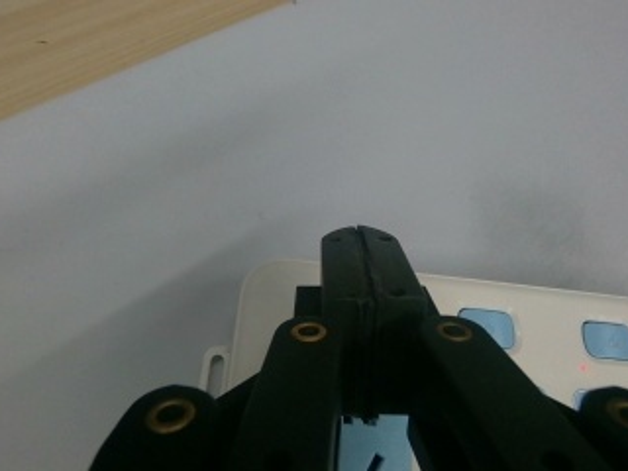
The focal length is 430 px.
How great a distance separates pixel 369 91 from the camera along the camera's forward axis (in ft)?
0.643

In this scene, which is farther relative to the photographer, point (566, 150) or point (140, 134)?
point (566, 150)

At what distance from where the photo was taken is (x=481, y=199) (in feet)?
0.603

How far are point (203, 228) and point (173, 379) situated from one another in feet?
0.176

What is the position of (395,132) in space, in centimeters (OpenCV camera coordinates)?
(3.6, -4.6, 18.9)

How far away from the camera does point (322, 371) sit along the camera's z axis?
63 mm

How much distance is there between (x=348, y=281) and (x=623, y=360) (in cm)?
10.7

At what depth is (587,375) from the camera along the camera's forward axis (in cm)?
12.8

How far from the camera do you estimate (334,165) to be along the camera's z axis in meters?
0.178

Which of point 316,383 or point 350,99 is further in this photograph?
point 350,99

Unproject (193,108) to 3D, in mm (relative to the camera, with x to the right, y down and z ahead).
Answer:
(-50, -53, 177)

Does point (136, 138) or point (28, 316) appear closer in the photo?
point (28, 316)

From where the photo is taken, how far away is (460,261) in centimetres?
17.1

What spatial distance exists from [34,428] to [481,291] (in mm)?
143

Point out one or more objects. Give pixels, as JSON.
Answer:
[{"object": "blue switch buttons", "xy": [489, 326]}]

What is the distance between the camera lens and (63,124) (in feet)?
0.543

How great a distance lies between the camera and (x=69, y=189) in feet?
0.513

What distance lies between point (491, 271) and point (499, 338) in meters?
0.049
